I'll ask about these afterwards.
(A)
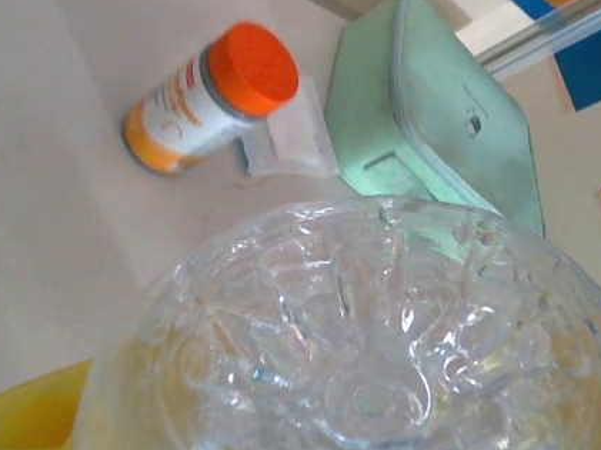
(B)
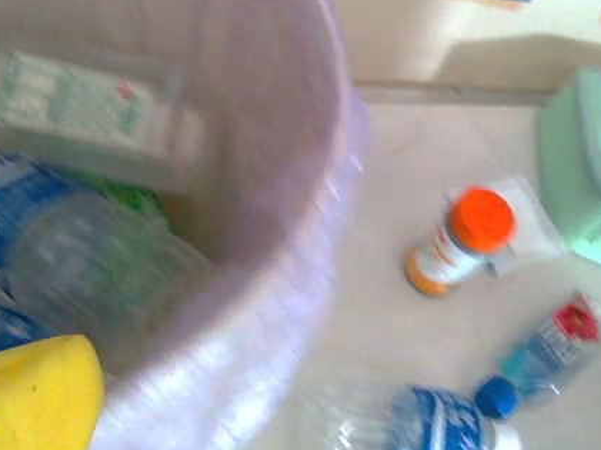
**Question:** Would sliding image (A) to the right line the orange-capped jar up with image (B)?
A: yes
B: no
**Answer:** A

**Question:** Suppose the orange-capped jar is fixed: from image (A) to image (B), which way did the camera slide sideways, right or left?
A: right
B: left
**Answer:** B

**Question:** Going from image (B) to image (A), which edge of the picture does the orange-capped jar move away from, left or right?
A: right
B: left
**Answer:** A

